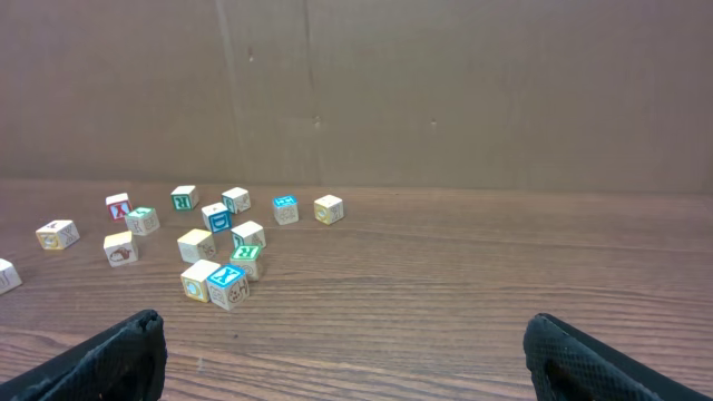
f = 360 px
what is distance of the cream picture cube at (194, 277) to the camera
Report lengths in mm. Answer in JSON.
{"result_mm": 375}
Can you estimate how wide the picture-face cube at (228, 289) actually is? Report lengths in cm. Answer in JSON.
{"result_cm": 4.3}
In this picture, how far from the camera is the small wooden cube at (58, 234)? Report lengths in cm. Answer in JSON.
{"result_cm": 48.1}
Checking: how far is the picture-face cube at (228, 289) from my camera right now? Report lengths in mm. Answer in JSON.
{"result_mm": 361}
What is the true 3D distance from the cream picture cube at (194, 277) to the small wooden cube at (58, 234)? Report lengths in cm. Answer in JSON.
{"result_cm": 25.7}
